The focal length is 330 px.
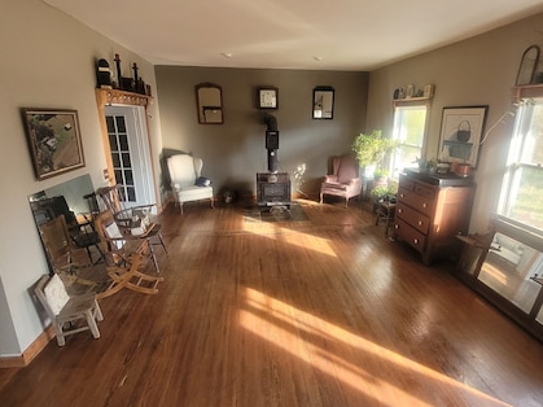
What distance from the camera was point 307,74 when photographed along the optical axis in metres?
6.24

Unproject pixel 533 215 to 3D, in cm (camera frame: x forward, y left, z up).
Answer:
(271, -238, -12)

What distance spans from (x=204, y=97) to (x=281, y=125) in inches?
59.2

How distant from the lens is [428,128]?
4279 millimetres

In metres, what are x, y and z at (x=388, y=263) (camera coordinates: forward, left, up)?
(3.68, -1.39, -0.72)

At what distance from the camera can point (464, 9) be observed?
101 inches

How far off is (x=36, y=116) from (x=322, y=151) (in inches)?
193

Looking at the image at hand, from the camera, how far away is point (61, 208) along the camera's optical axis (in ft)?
9.45

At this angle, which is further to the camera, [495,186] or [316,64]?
[316,64]

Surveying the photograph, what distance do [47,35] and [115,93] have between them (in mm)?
1215

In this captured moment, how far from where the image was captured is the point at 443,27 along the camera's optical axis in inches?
122

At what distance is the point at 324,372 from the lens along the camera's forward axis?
2106 millimetres

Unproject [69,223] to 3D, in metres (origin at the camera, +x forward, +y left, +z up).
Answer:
(2.94, 1.68, -0.18)

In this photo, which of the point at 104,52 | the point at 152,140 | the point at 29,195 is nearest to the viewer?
the point at 29,195

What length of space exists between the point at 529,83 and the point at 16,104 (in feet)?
12.9

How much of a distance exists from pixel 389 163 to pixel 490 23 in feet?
9.03

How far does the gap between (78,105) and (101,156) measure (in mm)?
626

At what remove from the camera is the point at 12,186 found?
235cm

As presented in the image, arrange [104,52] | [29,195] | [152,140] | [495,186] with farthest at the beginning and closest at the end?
[152,140], [104,52], [495,186], [29,195]

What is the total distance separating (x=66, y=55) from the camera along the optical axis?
3.11 meters

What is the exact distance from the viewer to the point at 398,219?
4171mm

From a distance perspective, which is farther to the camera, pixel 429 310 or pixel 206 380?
pixel 429 310

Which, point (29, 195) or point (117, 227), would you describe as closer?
point (29, 195)
